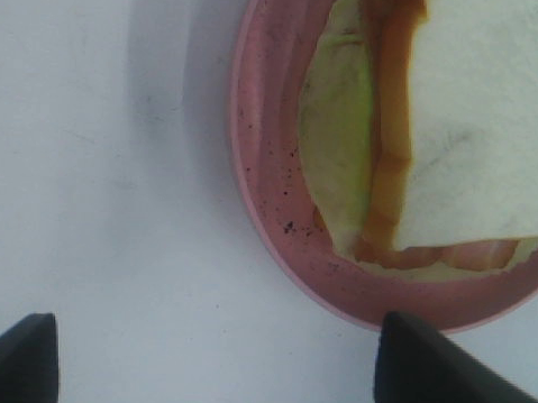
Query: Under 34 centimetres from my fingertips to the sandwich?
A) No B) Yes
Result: B
